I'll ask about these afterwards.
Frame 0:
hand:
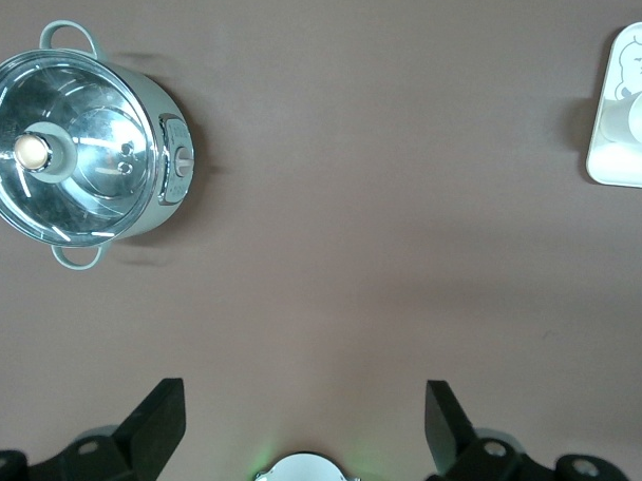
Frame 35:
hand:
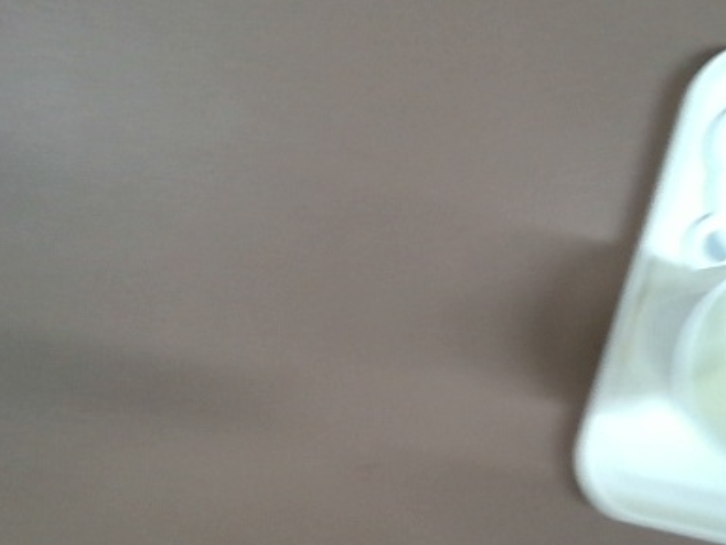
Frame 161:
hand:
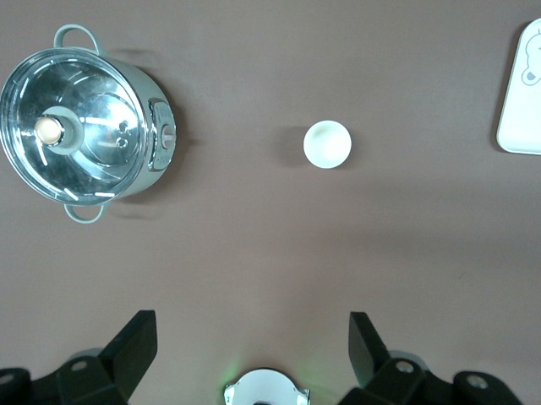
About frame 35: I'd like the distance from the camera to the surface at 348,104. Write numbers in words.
Thirty-two centimetres
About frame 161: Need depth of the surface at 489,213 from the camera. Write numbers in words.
Sixty-two centimetres
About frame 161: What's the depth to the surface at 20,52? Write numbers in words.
Sixty-two centimetres
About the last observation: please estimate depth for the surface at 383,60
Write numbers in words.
Fifty-eight centimetres
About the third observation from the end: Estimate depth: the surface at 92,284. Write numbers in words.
Sixty-nine centimetres
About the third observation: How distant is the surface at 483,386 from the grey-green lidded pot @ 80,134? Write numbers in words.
Fifty-five centimetres
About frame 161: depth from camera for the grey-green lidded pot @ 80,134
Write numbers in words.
Forty-eight centimetres
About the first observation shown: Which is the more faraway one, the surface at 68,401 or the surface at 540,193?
The surface at 68,401
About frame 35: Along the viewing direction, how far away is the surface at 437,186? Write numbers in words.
Thirty-two centimetres
